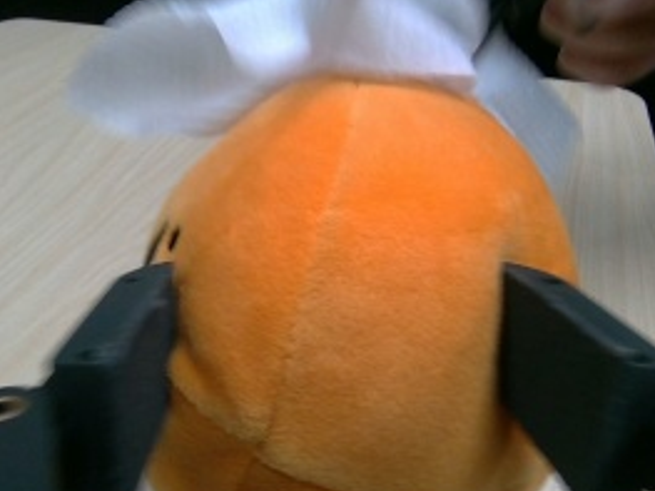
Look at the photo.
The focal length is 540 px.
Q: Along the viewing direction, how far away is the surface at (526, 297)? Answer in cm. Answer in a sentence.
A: The surface at (526, 297) is at a depth of 8.6 cm.
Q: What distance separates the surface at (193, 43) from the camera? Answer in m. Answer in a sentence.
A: The surface at (193, 43) is at a depth of 0.131 m.
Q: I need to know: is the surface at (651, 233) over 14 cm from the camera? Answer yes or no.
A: yes
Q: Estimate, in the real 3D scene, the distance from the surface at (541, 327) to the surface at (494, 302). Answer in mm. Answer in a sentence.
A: The vector from the surface at (541, 327) to the surface at (494, 302) has a length of 10 mm.
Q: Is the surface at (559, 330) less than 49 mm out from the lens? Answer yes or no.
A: no
